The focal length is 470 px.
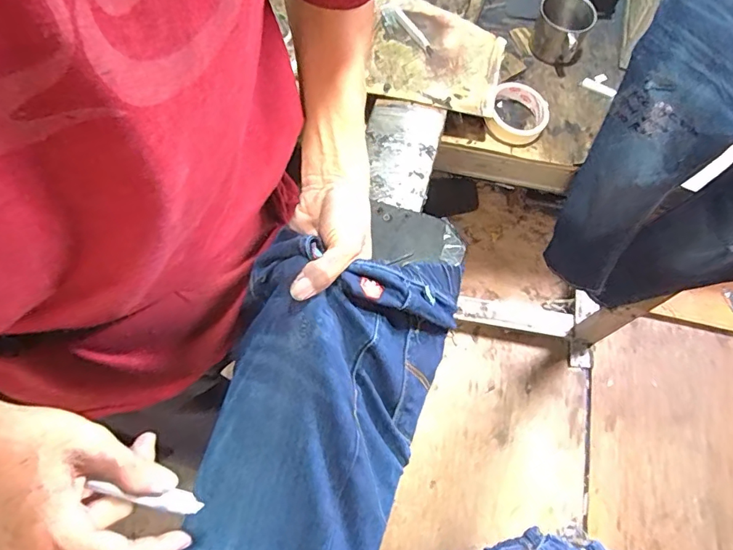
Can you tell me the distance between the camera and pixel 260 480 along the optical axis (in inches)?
16.26

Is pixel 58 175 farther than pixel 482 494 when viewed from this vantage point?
No

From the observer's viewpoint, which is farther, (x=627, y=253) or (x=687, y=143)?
(x=627, y=253)

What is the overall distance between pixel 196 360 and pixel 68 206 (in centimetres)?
21.1

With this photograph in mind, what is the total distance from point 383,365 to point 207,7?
0.302 m

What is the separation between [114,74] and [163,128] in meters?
0.041

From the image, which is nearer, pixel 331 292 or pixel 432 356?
pixel 331 292

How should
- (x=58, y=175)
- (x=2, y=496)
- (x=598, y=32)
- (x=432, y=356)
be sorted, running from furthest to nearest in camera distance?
(x=598, y=32)
(x=432, y=356)
(x=2, y=496)
(x=58, y=175)

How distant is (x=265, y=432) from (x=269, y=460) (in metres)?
0.022

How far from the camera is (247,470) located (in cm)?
42.1

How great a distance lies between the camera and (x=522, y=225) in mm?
1499

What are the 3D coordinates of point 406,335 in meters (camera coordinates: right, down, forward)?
(0.040, 0.056, 0.453)

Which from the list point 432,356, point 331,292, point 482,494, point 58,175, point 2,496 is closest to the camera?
point 58,175

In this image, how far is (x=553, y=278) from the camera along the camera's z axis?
55.67 inches

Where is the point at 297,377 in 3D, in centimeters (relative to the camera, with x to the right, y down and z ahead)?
(-5.3, 8.2, 39.9)

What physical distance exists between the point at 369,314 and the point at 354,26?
0.257 m

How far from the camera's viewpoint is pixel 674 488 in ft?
4.049

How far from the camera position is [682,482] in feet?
4.066

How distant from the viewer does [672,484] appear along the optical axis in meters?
1.240

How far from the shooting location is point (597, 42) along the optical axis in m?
0.735

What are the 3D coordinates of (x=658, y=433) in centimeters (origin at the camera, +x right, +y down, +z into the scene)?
(82.8, 44.8, 129.0)

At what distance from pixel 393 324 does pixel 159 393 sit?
8.51 inches

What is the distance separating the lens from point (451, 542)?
1.269 meters
